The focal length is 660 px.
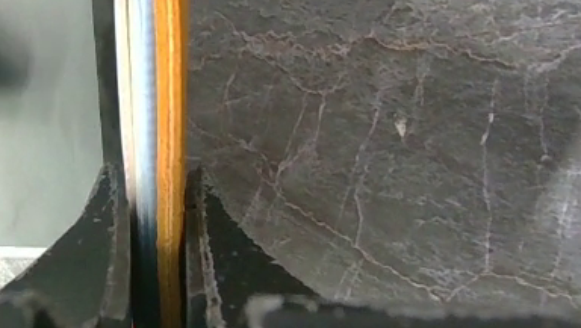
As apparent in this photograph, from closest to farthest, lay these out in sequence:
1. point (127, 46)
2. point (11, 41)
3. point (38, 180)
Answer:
1. point (127, 46)
2. point (11, 41)
3. point (38, 180)

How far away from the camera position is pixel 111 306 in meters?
0.073

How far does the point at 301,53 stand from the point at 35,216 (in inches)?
3.25

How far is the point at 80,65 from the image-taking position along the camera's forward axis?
13.9 centimetres

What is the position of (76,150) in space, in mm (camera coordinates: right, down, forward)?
(-51, -3, 152)

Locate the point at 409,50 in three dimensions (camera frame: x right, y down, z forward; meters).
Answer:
(0.028, -0.028, 0.163)

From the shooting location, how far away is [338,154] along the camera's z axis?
0.567 ft

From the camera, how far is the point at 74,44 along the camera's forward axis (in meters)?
0.136

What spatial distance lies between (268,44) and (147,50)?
84mm

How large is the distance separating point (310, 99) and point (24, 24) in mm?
77

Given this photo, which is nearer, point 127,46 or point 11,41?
point 127,46

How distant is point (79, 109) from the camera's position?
0.478ft

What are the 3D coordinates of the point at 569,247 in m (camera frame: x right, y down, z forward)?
(0.056, 0.016, 0.147)

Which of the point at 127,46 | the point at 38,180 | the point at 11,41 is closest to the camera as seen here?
the point at 127,46

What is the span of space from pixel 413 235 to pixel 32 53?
0.098 metres

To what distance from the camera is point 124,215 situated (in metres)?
0.107

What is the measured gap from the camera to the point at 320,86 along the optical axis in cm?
17.5

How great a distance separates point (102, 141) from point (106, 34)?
2.8cm

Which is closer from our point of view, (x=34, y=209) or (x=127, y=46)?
(x=127, y=46)

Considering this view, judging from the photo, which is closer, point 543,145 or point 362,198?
point 543,145

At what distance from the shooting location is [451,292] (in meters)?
0.159

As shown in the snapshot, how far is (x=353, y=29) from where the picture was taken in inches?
6.70
